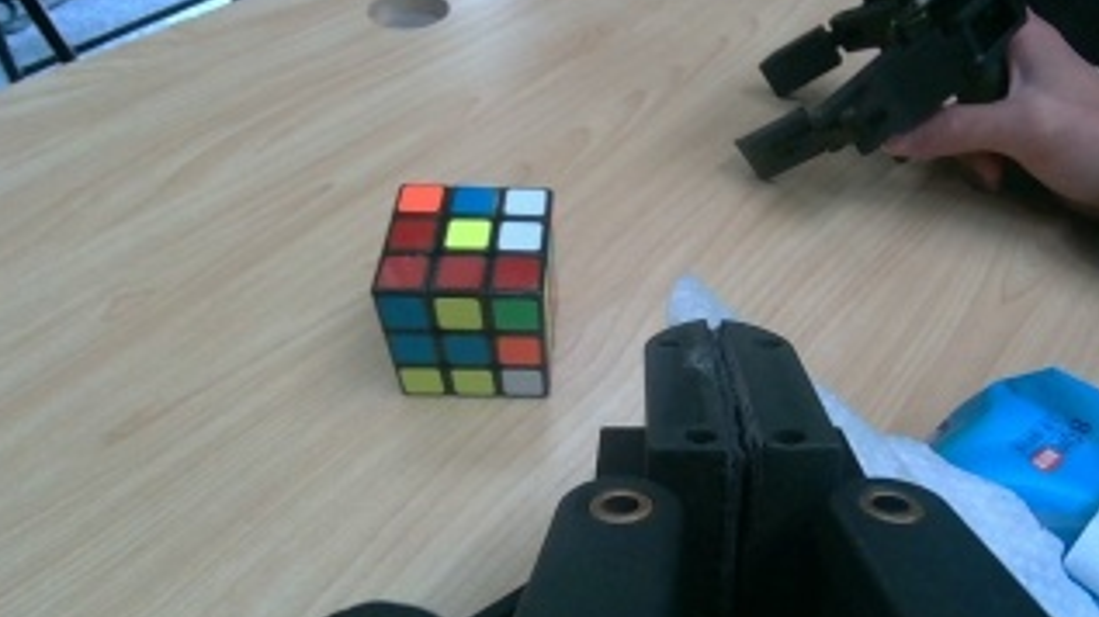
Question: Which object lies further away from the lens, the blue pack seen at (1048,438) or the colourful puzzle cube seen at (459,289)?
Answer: The colourful puzzle cube.

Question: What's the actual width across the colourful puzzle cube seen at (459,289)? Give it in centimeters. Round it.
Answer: 6 centimeters.

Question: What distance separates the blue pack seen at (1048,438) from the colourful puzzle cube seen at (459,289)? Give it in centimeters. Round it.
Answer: 18 centimeters.

